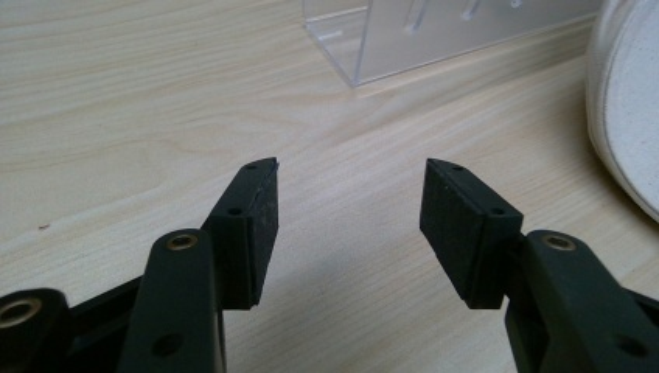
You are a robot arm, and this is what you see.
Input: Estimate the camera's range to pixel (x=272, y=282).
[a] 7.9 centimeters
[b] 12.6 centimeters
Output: b
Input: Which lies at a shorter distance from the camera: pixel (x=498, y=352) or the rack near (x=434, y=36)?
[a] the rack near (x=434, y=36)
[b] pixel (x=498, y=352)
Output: b
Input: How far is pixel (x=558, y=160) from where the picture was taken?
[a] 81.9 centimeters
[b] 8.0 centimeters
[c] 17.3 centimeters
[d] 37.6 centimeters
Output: c
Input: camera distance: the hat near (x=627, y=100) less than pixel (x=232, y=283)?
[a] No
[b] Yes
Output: a
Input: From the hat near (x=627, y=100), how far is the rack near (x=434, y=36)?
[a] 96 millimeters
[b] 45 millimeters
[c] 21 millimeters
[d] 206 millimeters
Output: a
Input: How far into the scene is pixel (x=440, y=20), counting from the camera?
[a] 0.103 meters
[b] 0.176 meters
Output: b
